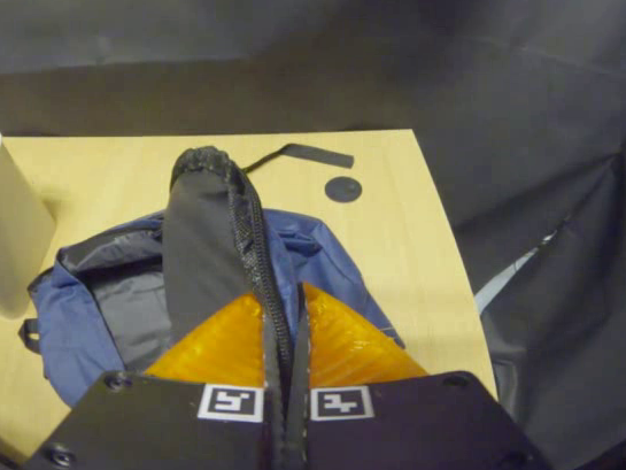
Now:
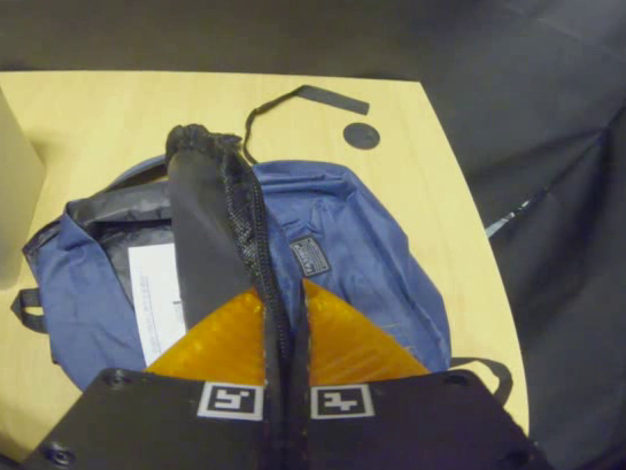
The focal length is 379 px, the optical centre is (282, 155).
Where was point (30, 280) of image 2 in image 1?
[33, 312]
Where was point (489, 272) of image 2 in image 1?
[467, 322]
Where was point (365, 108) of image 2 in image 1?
[350, 161]
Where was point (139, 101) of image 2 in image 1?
[141, 162]
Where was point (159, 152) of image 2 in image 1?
[148, 208]
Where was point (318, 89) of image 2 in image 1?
[303, 145]
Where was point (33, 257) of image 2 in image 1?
[35, 293]
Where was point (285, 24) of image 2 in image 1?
[263, 85]
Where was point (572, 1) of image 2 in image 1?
[554, 22]
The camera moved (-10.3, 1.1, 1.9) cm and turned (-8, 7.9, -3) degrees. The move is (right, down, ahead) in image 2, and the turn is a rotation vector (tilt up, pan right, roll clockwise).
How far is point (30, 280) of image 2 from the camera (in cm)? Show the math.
Same point in image 1: (33, 312)
Lens distortion: too large to triangulate
Depth ≈ 34.7 cm
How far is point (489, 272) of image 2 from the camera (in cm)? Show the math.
Same point in image 1: (467, 322)
Lens distortion: too large to triangulate
Depth ≈ 39.2 cm
